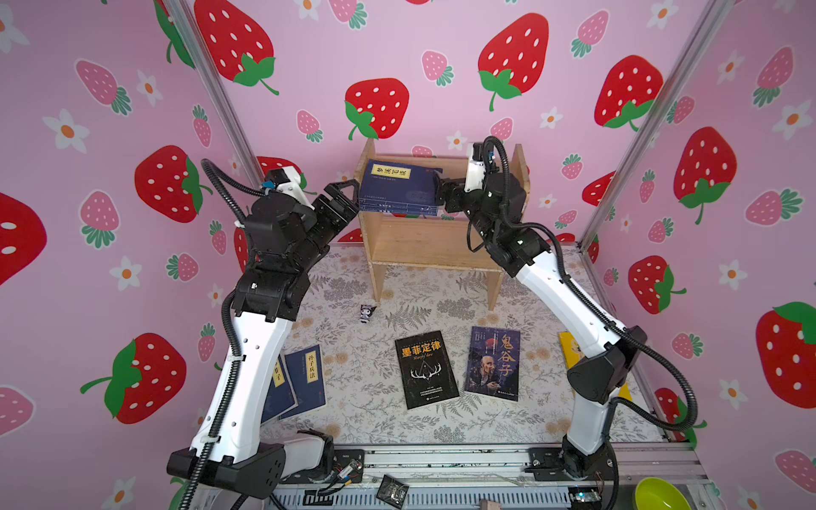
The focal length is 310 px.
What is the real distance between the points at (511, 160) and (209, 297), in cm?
88.3
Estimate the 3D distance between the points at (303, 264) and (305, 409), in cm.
53.2
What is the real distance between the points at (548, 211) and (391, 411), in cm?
88.6
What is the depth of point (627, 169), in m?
0.999
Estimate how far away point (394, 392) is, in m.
0.873
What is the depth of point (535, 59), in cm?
80.0
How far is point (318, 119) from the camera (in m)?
0.909
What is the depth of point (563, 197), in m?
1.125
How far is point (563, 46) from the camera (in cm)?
77.4
